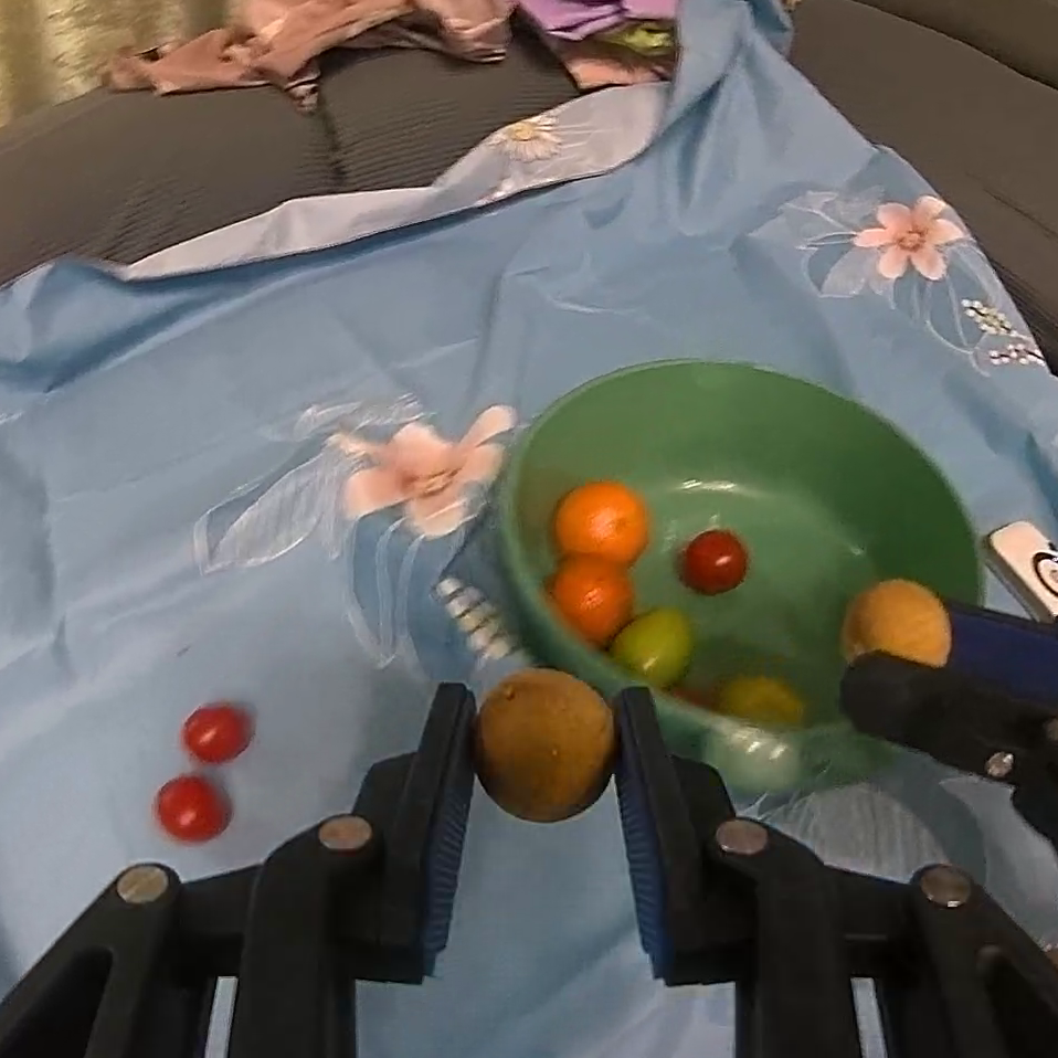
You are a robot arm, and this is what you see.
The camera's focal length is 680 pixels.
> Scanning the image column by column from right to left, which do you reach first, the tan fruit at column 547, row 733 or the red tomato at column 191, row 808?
the tan fruit
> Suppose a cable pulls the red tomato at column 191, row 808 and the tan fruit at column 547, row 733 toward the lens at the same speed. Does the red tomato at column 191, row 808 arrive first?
no
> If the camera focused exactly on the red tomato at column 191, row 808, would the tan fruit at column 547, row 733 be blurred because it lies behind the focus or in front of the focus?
in front of the focus
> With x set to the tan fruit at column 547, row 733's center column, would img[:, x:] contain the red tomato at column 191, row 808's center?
no
